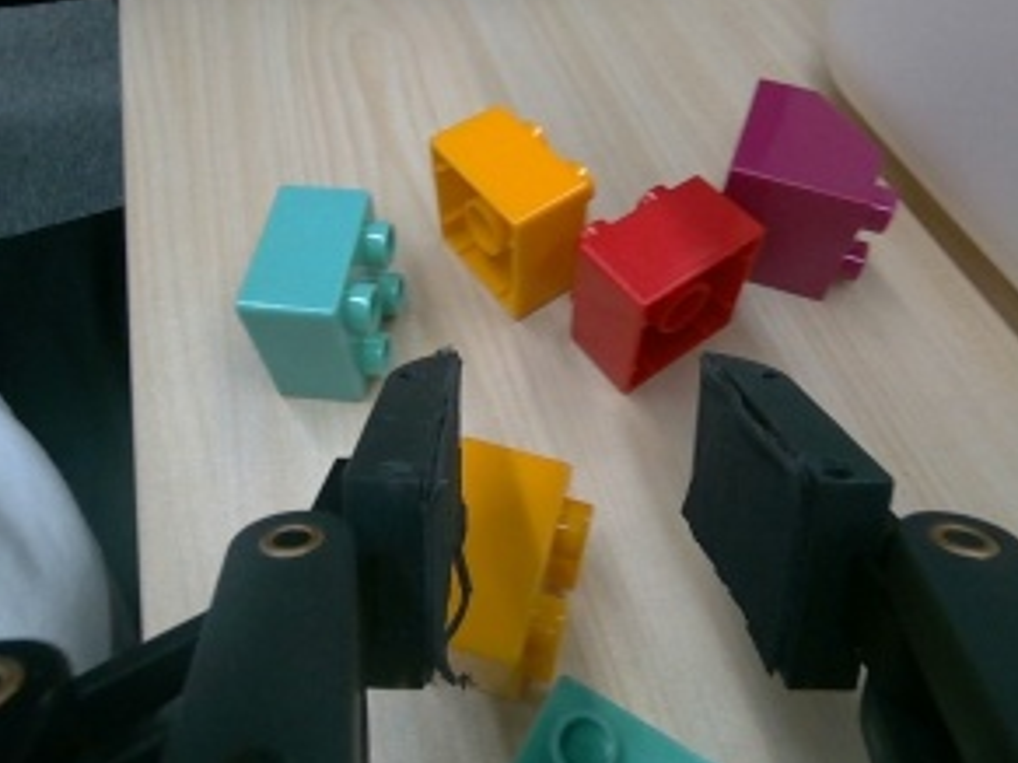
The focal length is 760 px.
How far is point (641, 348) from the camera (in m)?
0.157
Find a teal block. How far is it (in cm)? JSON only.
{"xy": [320, 295], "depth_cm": 13.7}
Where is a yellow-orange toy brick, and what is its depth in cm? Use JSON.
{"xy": [515, 194], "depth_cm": 15.1}
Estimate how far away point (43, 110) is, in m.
1.168
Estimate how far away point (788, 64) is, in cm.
22.1
